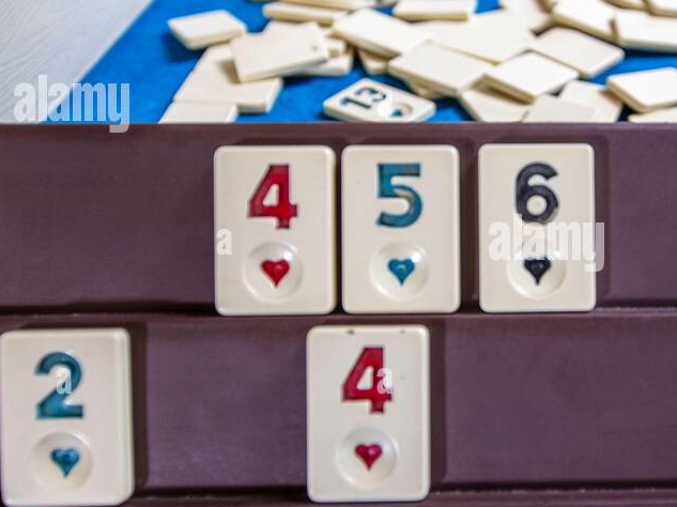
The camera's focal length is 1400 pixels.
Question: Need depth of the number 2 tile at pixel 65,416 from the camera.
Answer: 30.0 centimetres

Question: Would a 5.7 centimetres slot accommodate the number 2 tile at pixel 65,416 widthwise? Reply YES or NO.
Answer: YES

